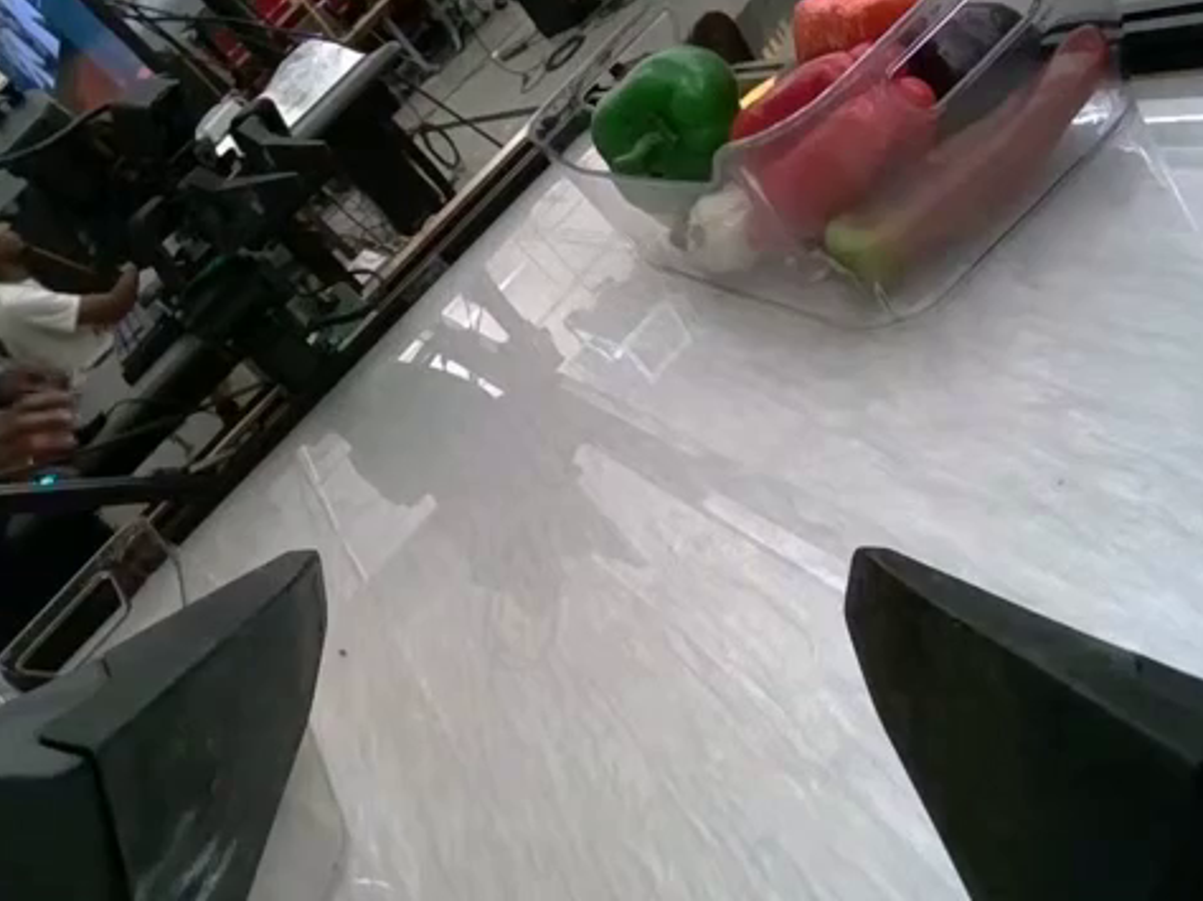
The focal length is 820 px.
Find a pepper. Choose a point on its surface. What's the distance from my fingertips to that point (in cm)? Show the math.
Where the fingertips would meet: pixel (583, 587), depth ≈ 10.9 cm
Pepper: pixel (661, 125), depth ≈ 41.2 cm
Ahead = object depth - fingertip depth = 41.2 - 10.9 = 30.3 cm
Right of the fingertips ≈ 6.9 cm
Down from the fingertips ≈ -18.1 cm
Total distance = √(ahead² + right² + down²) = √(30.3² + 6.9² + (-18.1)²) = 36.0 cm
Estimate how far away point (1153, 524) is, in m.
0.224
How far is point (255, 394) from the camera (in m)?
0.815
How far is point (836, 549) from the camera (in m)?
0.287
